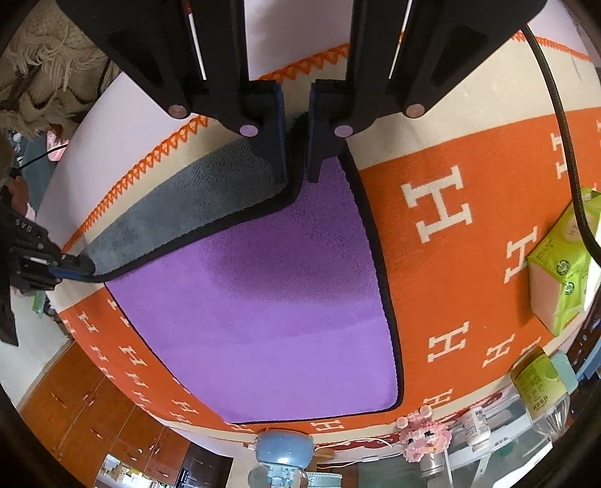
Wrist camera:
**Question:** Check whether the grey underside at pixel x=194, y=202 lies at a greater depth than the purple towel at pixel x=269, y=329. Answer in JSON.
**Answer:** {"result": false}

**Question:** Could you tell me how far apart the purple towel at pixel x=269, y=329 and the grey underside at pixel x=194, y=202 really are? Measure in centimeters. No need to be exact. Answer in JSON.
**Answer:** {"result_cm": 12}

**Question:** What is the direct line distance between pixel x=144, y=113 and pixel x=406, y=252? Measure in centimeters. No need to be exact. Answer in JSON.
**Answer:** {"result_cm": 22}

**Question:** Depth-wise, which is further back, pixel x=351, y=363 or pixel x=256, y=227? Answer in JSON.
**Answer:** {"result": "pixel x=351, y=363"}

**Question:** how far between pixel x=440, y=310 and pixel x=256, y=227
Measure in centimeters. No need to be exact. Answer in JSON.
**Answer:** {"result_cm": 17}

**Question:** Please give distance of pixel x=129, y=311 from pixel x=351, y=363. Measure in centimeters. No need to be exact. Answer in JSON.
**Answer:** {"result_cm": 25}

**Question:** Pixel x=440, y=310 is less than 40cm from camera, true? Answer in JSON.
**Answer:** {"result": true}

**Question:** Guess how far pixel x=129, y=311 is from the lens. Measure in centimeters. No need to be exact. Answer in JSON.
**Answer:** {"result_cm": 21}

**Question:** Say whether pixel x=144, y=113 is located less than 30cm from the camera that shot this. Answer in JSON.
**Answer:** {"result": true}

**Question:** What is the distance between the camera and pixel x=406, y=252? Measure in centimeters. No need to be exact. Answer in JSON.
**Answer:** {"result_cm": 15}

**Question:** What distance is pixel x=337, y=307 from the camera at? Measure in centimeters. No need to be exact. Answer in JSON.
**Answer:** {"result_cm": 17}

